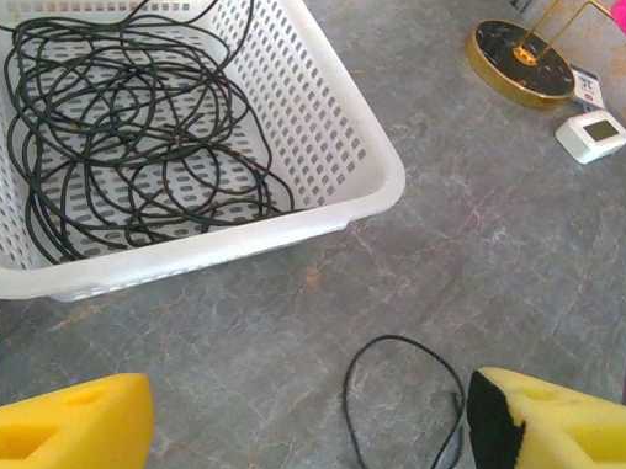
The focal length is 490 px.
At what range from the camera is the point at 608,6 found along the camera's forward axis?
0.710m

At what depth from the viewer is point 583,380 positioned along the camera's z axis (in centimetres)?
41.4

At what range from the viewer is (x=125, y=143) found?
0.379 metres

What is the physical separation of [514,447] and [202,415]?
265mm

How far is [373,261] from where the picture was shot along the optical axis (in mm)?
411

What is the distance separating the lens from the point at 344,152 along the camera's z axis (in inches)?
14.01

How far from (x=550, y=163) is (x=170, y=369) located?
0.477 m

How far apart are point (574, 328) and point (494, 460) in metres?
0.417

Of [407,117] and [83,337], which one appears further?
[407,117]

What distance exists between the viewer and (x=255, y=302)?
14.08 inches

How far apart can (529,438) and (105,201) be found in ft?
1.103

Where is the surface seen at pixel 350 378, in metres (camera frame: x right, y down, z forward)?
(0.027, 0.103, 0.351)

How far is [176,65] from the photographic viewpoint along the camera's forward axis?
435 millimetres

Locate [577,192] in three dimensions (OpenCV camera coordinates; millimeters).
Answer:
(299, -48, 551)

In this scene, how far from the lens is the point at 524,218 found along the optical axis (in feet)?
1.638

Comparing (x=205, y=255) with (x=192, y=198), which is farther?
(x=192, y=198)

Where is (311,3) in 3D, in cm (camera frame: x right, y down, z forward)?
(-0.2, -28.8, 58.9)

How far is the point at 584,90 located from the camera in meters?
0.662

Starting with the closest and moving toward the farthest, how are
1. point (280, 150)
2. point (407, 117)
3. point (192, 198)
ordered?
point (192, 198)
point (280, 150)
point (407, 117)

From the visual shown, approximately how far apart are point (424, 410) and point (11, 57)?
0.434 meters

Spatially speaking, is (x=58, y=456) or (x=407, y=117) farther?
(x=407, y=117)

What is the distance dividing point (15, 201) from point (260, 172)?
186 mm

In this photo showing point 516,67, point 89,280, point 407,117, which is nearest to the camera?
point 89,280
